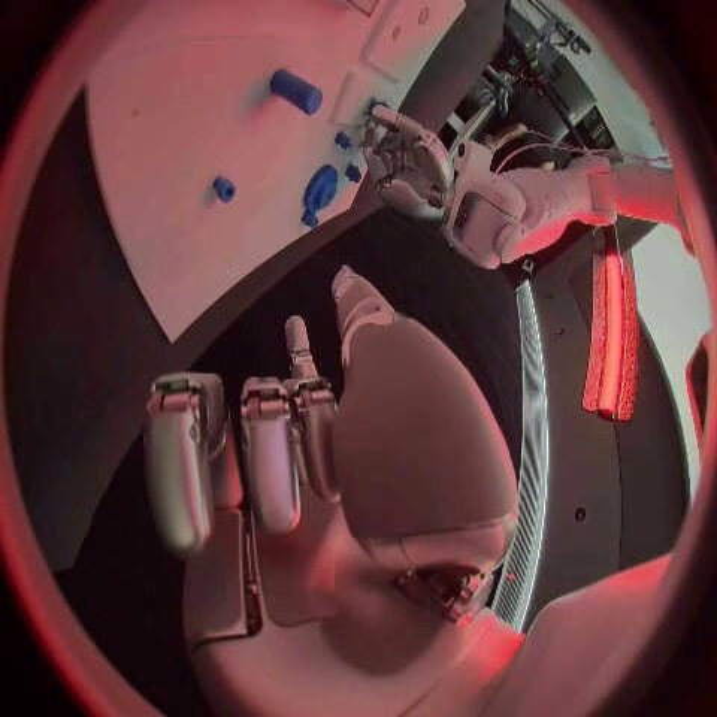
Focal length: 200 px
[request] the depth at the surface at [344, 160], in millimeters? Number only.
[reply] 246
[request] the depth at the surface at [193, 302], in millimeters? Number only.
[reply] 175
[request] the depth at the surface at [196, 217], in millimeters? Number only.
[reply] 112
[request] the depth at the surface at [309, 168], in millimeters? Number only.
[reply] 200
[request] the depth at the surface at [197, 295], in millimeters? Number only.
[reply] 175
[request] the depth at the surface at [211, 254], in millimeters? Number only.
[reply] 158
